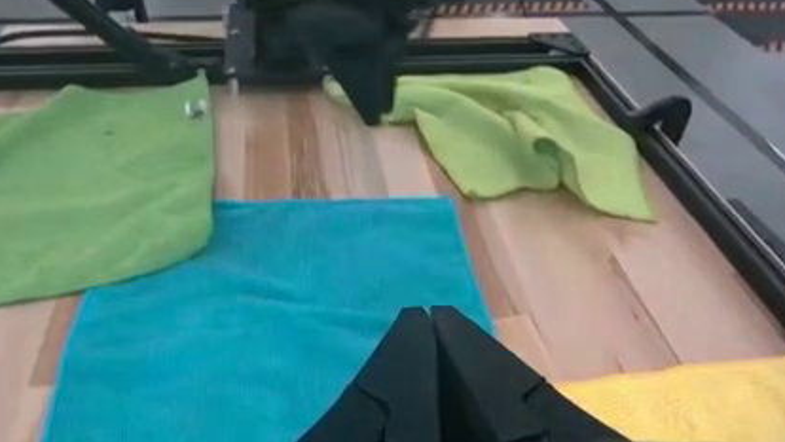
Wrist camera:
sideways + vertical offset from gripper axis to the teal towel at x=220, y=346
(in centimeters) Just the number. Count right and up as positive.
-10.7, -17.1
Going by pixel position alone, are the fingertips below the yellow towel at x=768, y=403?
no
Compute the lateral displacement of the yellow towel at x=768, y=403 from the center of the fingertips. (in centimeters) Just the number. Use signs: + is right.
26.0
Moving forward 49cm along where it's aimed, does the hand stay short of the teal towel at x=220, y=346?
no
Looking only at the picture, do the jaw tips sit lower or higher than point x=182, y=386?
higher
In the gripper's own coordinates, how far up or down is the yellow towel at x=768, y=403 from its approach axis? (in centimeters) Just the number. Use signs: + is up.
-19.6
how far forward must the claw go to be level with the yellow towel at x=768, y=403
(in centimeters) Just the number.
24.2
